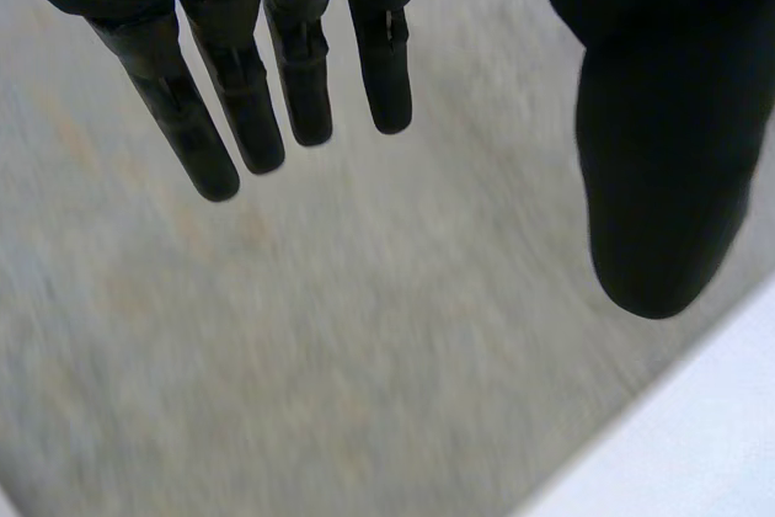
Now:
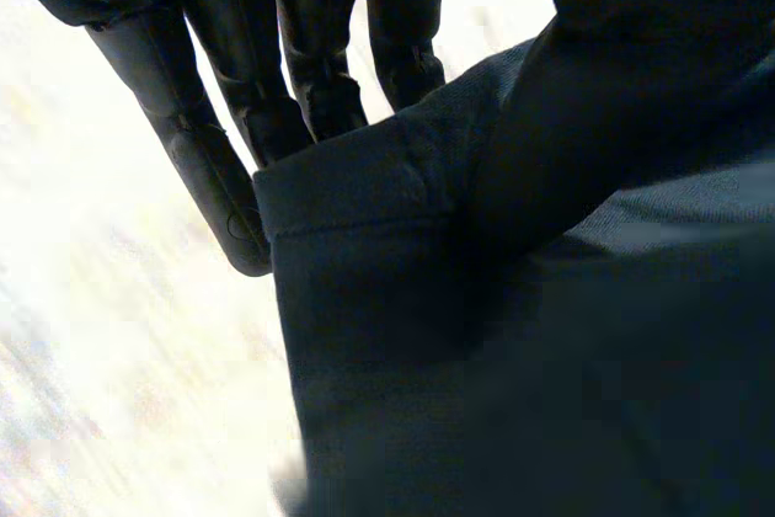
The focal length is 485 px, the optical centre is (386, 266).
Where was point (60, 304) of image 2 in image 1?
[115, 310]
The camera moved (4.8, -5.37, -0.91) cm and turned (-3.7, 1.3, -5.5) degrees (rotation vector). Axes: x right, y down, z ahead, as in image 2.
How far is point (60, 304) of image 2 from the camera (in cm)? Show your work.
Same point in image 1: (115, 310)
Lens distortion: small
Without the rotation = (115, 310) rotated by (3.7, -1.3, 5.5) degrees = (99, 252)
Shift in y = 252 - 304 = -52 px
Pixels from centre = 252 - 266 = -14 px
Depth = (focal length * move down - pixels from centre * move ahead) / shift = (485 * (-5.37) - (-14) * (-0.91)) / (-52) = (-2604.45 - 12.74) / (-52) = -2617.19 / (-52) = 50.3 cm
